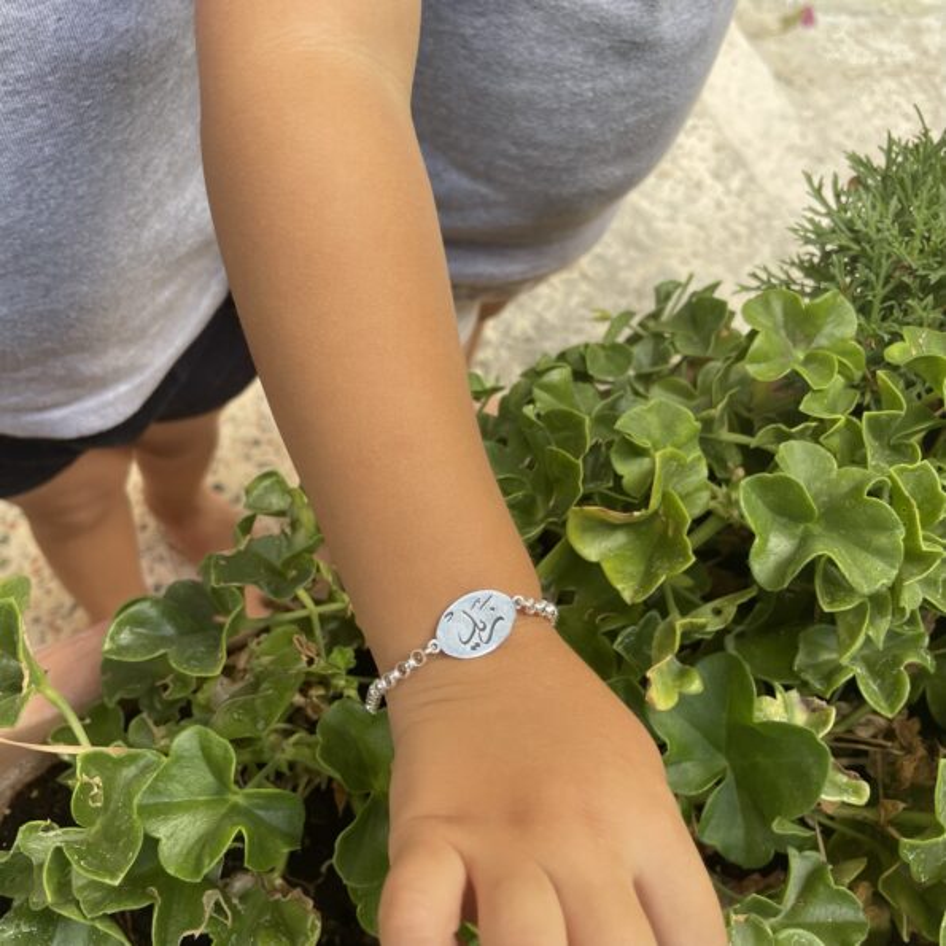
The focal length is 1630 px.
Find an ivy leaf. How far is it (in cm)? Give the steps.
Position in the image: (738, 762)
Edges: (697, 665), (773, 852)
Size in the image = sqrt((773 - 697)^2 + (852 - 665)^2) = 202 px
Physical size ≈ 5.3 cm
Depth = focal length * physical size / size in the image = 1630 * 5.3 / 202 = 42.8 cm
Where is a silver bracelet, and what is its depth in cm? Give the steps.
Position in the image: (465, 633)
Edges: (364, 700), (542, 598)
Size in the image = sqrt((542 - 364)^2 + (700 - 598)^2) = 205 px
Physical size ≈ 4.8 cm
Depth = focal length * physical size / size in the image = 1630 * 4.8 / 205 = 38.2 cm
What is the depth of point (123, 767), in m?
0.411
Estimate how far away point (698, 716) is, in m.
0.433
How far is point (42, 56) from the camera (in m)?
0.493
